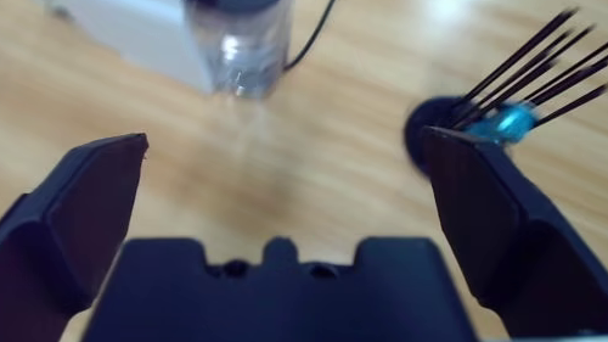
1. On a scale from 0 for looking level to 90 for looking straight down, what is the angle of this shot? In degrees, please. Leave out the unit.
78
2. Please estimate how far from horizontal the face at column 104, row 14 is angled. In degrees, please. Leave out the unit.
88
